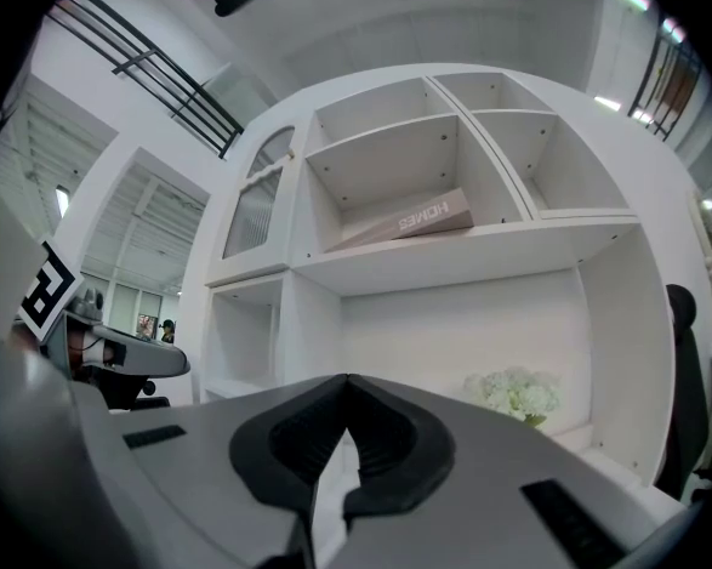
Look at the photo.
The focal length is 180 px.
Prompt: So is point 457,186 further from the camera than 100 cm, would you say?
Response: Nope

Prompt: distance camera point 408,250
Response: 27.1 cm

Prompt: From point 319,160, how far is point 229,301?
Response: 45.8 cm

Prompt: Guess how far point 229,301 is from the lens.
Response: 45.2 cm

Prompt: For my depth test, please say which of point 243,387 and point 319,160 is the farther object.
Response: Point 319,160

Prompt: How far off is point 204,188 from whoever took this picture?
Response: 130.9 cm

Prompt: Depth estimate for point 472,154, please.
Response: 30.9 cm

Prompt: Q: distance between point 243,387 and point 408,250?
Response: 46.2 cm

